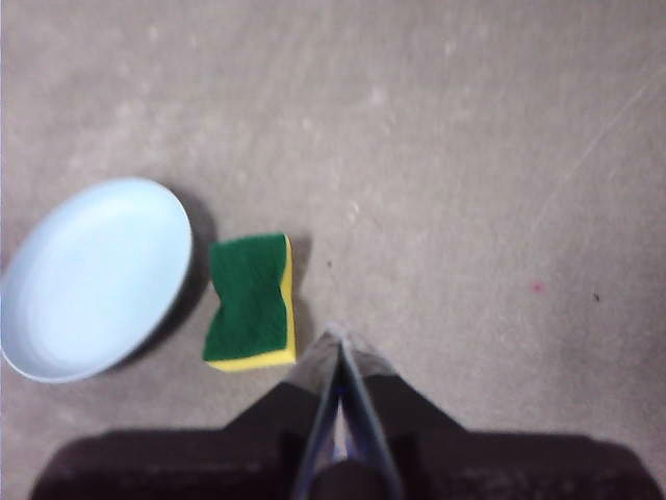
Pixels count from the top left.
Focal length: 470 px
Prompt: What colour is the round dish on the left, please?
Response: Light blue.

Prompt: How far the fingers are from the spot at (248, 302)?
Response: About 23.3 centimetres

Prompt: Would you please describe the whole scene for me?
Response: A light blue, round dish and a green and yellow sponge sit side by side on a plain greyish-brown surface. The dark gripper reaches in from the bottom of the view, and the rest of the surface is mostly empty apart from a few small marks.

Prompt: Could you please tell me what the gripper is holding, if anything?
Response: The gripper does not appear to be holding anything.

